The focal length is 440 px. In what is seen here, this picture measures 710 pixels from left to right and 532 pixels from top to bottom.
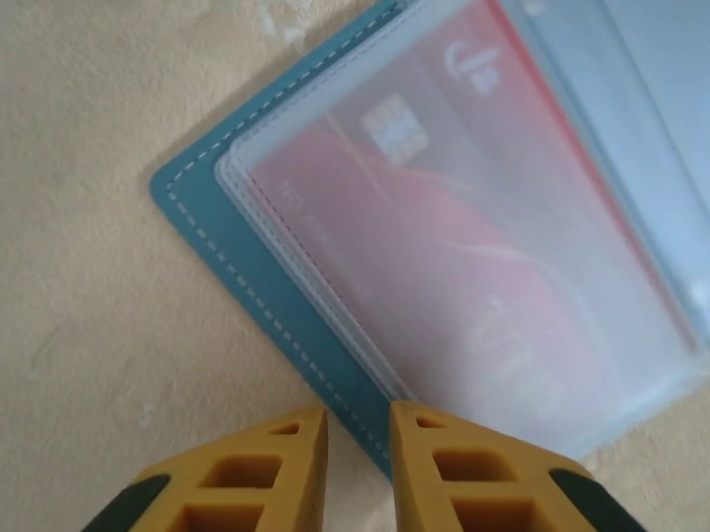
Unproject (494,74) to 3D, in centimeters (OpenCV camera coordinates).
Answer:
(2.6, -3.6, 8.1)

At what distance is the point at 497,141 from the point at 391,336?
43mm

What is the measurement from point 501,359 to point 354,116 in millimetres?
57

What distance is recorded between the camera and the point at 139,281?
0.09 meters

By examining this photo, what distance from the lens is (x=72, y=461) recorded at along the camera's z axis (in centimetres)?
9.4

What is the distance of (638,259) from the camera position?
0.298 feet

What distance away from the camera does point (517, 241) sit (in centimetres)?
8.8

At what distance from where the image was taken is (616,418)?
96mm

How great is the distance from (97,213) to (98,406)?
0.136 ft

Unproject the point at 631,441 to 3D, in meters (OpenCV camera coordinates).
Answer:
(0.068, 0.043, 0.108)

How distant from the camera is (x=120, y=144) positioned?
3.32 inches

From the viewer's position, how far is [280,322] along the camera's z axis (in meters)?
0.09

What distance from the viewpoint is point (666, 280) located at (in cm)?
9.2

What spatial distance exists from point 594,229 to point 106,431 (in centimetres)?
11.2

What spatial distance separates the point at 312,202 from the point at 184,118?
0.03 metres

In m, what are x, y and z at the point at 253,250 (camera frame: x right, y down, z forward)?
(-0.020, -0.003, 0.085)

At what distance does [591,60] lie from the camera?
0.08 metres

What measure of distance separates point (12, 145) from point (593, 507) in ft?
0.37
